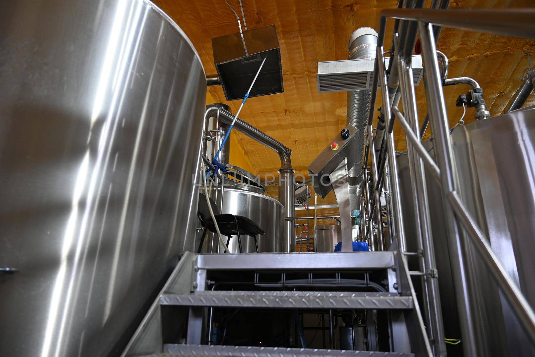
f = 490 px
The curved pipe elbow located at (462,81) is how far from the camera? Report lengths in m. ~3.96 meters
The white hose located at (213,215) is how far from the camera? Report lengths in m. ~3.60 meters
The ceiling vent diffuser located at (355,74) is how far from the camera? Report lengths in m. ~4.21 meters
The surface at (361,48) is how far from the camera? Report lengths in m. ~4.71 meters
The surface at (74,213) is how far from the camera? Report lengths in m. ~2.41 meters
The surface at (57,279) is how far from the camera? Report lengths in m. ~2.33 meters
